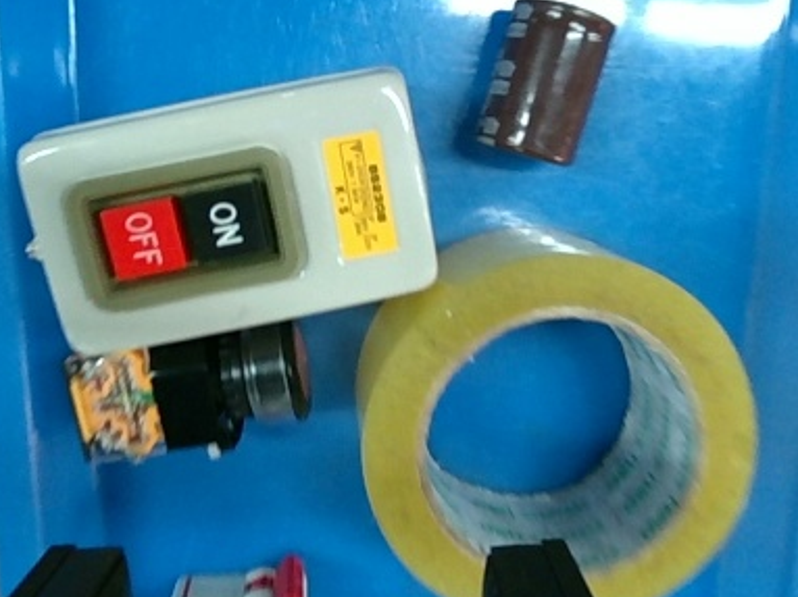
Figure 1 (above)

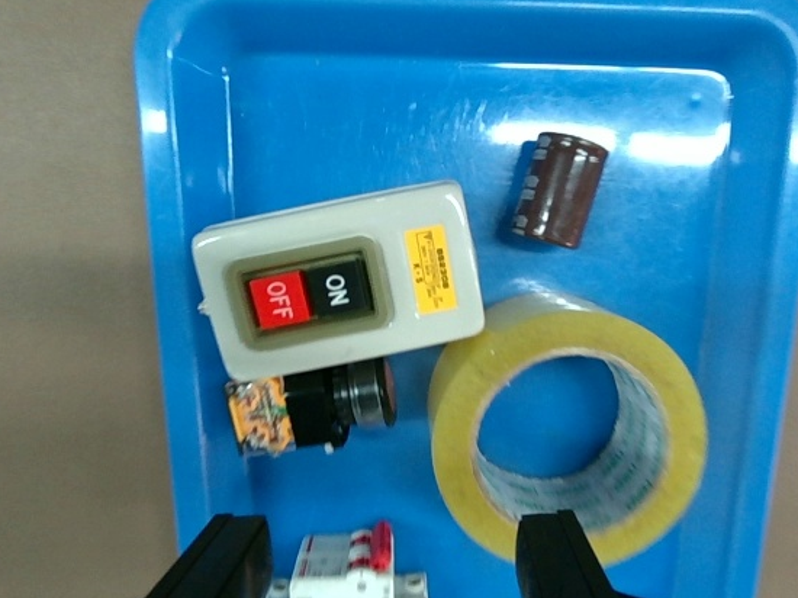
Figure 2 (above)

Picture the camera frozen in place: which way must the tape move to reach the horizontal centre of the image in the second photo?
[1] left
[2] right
[1] left
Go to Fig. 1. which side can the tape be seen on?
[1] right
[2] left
[1] right
